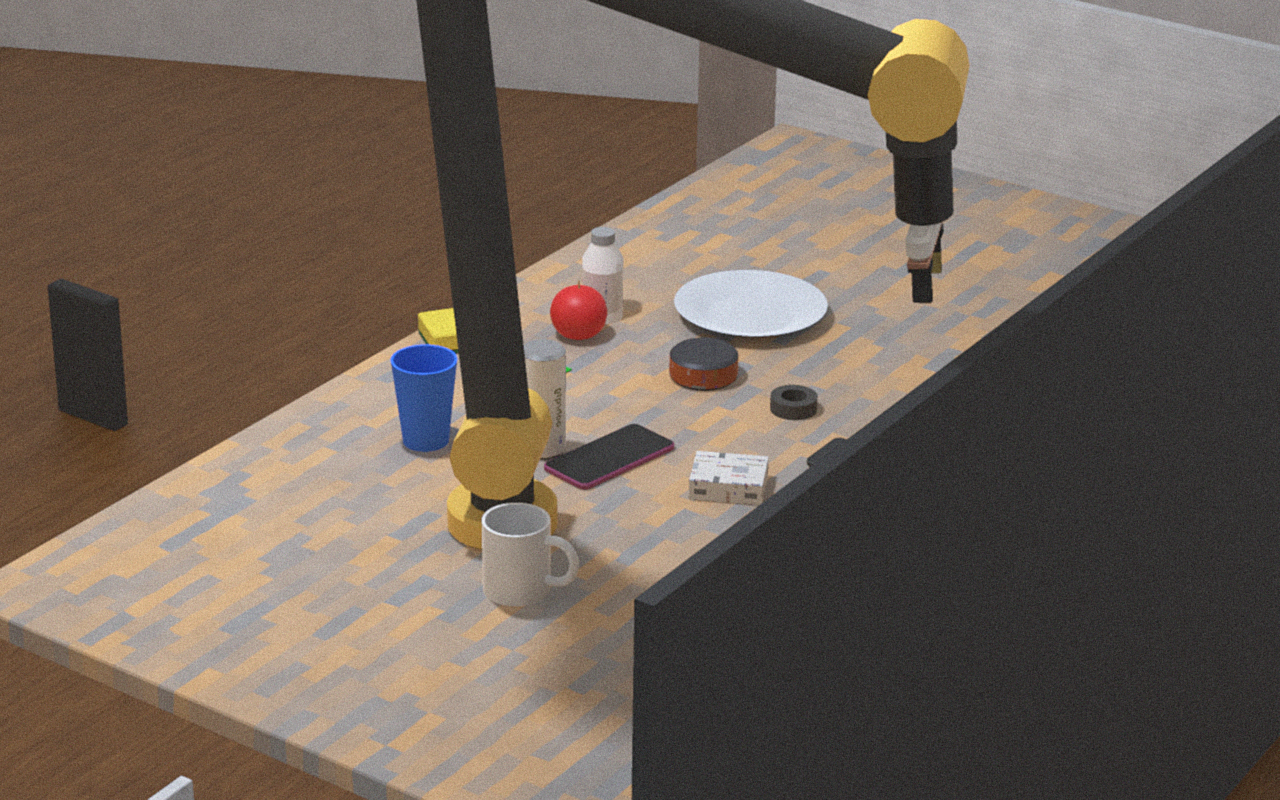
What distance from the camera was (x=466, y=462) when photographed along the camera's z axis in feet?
10.09

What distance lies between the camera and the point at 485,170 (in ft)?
9.64

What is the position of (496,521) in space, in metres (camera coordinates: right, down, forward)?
(-0.154, 0.130, 3.037)

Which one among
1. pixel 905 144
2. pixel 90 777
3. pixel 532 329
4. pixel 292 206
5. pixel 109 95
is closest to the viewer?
pixel 905 144

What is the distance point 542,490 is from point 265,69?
3460mm

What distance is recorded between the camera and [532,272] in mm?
3762

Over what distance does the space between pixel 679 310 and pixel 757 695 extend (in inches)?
41.71

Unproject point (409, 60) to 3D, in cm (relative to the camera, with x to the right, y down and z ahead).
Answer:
(-51.8, -76.3, 637.0)

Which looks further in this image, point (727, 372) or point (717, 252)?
point (717, 252)

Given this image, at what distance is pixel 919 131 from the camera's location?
110.70 inches

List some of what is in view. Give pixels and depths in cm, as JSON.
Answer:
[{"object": "can", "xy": [703, 364], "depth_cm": 345.0}, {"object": "box", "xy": [728, 478], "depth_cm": 321.6}]

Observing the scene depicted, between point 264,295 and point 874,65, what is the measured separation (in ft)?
9.00

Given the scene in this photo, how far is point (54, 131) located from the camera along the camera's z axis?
19.984 ft

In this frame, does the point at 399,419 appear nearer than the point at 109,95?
Yes

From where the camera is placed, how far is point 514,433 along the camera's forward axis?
305.0 cm

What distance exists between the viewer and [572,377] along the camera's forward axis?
3.49 meters

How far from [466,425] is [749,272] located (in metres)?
0.76

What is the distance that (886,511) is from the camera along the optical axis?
9.051 ft
